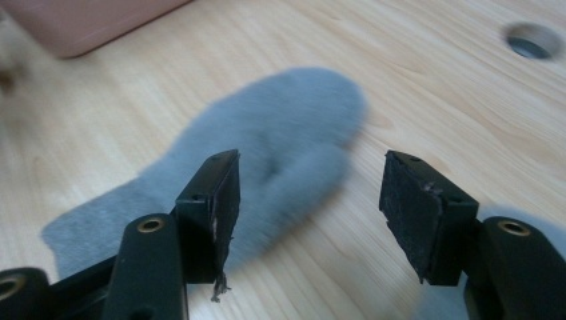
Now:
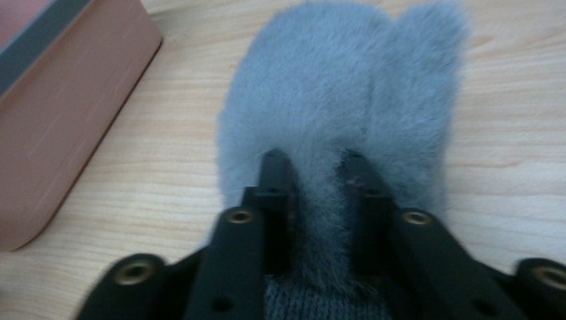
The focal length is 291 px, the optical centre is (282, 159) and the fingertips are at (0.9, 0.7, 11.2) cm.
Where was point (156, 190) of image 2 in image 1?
[154, 87]
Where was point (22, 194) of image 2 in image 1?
[74, 24]
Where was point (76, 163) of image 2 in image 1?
[123, 26]
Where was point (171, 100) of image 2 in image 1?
[217, 27]
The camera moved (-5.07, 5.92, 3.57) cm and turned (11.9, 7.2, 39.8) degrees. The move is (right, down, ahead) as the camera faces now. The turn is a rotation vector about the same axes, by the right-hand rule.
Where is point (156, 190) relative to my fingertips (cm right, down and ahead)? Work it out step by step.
Match in image 1: (154, 87)
Lens distortion: small
Corrected for the turn = (154, 87) rotated by (-11.9, -7.2, -39.8) degrees = (112, 259)
Disparity in y = 259 - 190 = 69 px
Pixels from centre = 259 - 159 = 100 px
Depth = (focal length × move down - pixels from centre × move ahead) / disparity = (291 × 5.92 - 100 × 3.57) / 69 = (1722.72 - 357) / 69 = 1365.72 / 69 = 19.8 cm
Right of the camera = (x - centre x) × depth / focal length = (156 - 282) × 19.8 / 291 = -8.6 cm
Down from the camera = (y - centre y) × depth / focal length = (190 - 159) × 19.8 / 291 = 2.1 cm
From the fingertips = (right, down, depth) - fingertips = (-8.6, 2.1, 19.8) - (0.9, 0.7, 11.2) = (-9.5, 1.4, 8.6) cm
If I closed now, would that point be between the fingertips? no
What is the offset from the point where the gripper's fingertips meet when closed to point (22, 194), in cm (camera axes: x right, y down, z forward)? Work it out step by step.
Match in image 1: (74, 24)
Lens distortion: small
Corrected for the turn = (74, 24) rotated by (-11.9, -7.2, -39.8) degrees = (-3, 264)
Disparity in y = 264 - 194 = 70 px
Pixels from centre = 264 - 159 = 105 px
Depth = (focal length × move down - pixels from centre × move ahead) / disparity = (291 × 5.92 - 105 × 3.57) / 70 = (1722.72 - 374.85) / 70 = 1347.87 / 70 = 19.3 cm
Right of the camera ≈ -17.5 cm
Down from the camera ≈ 2.3 cm
From the fingertips = (right, down, depth) - fingertips = (-17.5, 2.3, 19.3) - (0.9, 0.7, 11.2) = (-18.4, 1.6, 8.1) cm
If I closed now, would that point be between the fingertips? no
